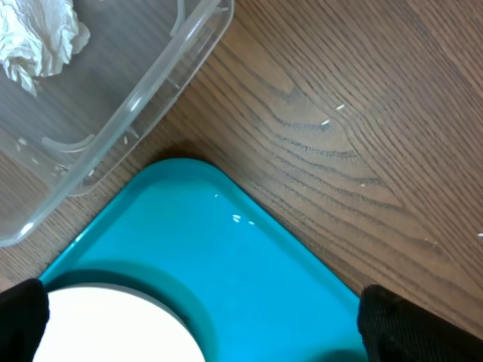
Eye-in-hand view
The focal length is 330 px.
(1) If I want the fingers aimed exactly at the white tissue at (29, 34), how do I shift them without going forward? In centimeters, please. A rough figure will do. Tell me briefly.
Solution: 10 centimetres left and 7 centimetres up.
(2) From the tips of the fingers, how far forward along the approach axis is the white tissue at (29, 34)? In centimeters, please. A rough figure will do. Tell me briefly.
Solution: 14 centimetres ahead.
